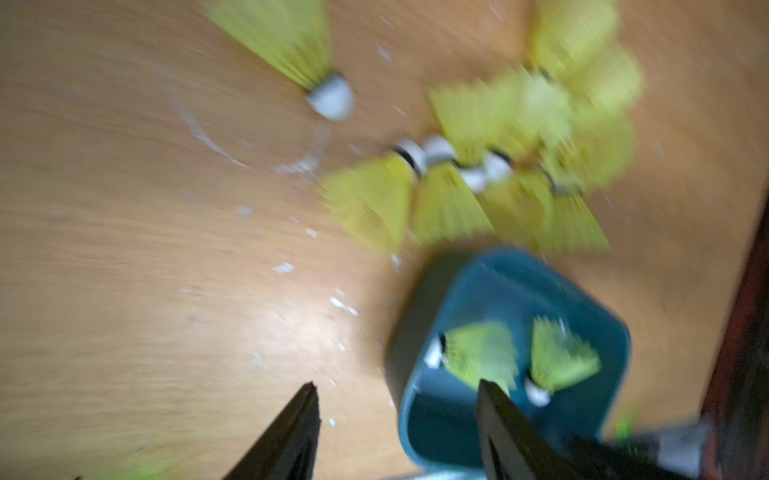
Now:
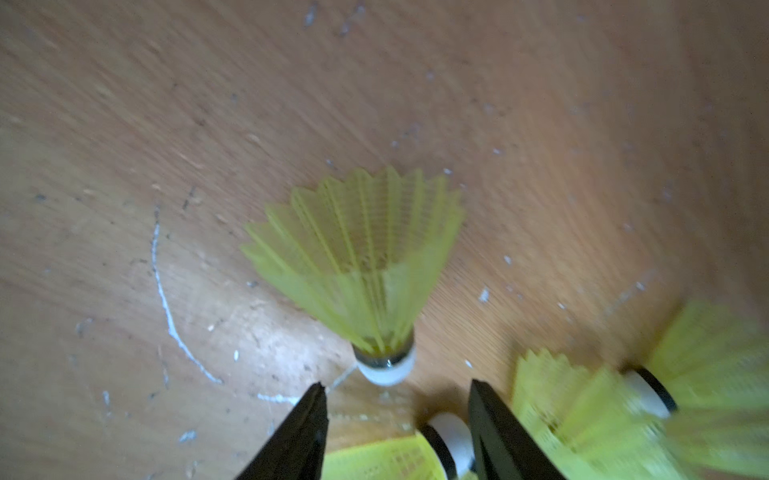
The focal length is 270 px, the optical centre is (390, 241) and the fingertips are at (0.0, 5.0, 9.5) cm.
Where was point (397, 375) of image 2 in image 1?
[338, 103]
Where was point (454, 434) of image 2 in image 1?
[410, 147]
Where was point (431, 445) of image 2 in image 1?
[399, 153]
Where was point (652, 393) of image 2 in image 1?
[540, 74]
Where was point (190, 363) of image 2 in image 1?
[223, 157]
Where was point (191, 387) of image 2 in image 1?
[231, 174]
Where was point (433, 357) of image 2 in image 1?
[373, 113]
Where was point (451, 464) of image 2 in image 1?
[413, 163]
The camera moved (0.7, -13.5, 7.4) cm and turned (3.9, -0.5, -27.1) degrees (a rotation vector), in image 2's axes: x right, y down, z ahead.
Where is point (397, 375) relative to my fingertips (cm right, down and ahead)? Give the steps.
Match in image 1: (338, 103)
Lens distortion: small
With the camera's turn undone = (338, 103) rotated by (-3.9, 0.5, 27.1) degrees = (404, 117)
Shift in y = 117 - 375 = -258 px
Pixels from centre = 117 - 241 = -124 px
Depth = (focal length × move down - pixels from centre × move ahead) / shift = (270 × (-13.5) - (-124) × 7.4) / (-258) = (-3645 - (-917.6)) / (-258) = -2727.4 / (-258) = 10.6 cm
Right of the camera ≈ 0.3 cm
Down from the camera ≈ 4.9 cm
From the fingertips = (right, down, depth) - fingertips = (0.3, 4.9, 10.6) - (0.0, 5.0, 9.5) = (0.3, -0.1, 1.1) cm
Would closing now pinch that exact spot? maybe
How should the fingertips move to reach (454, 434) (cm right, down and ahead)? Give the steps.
Match in image 1: (410, 147)
Lens distortion: small, but non-square pixels can throw off triangulation
Depth ≈ 13.8 cm
Right of the camera ≈ 3.3 cm
Down from the camera ≈ 9.3 cm
From the fingertips = (right, down, depth) - fingertips = (3.3, 9.3, 13.8) - (0.0, 5.0, 9.5) = (3.3, 4.3, 4.3) cm
Would closing now pinch that exact spot? no
